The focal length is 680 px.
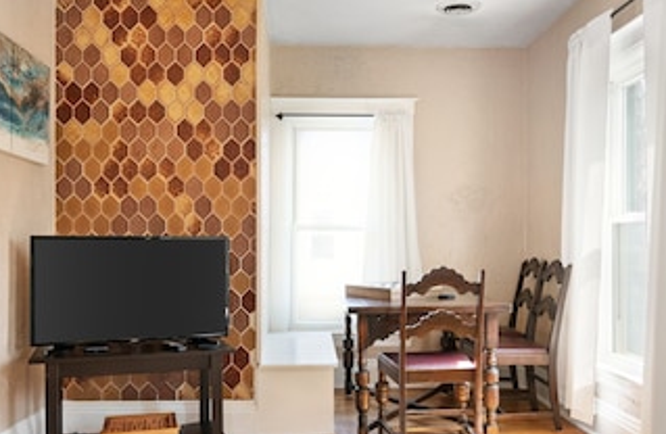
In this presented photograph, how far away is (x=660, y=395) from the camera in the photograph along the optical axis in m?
2.84

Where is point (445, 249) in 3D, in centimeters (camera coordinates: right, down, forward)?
(84, 25, 513)

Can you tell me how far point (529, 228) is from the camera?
5074 millimetres

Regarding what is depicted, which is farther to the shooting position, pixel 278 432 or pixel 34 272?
pixel 278 432

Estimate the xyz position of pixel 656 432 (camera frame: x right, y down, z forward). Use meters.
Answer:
(1.36, 0.91, 2.84)

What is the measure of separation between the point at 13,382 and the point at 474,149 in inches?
139

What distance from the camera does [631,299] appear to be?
380 cm

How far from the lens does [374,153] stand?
5089mm

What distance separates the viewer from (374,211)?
5041mm

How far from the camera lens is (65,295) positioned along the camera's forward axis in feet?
10.6

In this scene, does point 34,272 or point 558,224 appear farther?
point 558,224

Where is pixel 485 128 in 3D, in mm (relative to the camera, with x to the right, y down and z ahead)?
(1143, -656, 5213)

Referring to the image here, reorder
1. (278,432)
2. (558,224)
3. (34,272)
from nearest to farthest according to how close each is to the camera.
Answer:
(34,272) → (278,432) → (558,224)

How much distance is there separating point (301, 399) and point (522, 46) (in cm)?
314

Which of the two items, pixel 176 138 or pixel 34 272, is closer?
pixel 34 272

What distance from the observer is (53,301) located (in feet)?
10.5

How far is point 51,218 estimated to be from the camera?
12.4 feet

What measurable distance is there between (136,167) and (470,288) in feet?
6.42

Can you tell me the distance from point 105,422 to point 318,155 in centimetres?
255

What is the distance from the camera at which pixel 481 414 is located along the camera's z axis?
3387mm

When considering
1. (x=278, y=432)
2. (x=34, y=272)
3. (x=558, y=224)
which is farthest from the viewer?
(x=558, y=224)

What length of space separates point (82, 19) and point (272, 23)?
1.27 meters

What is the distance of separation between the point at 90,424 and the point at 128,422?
0.55 metres
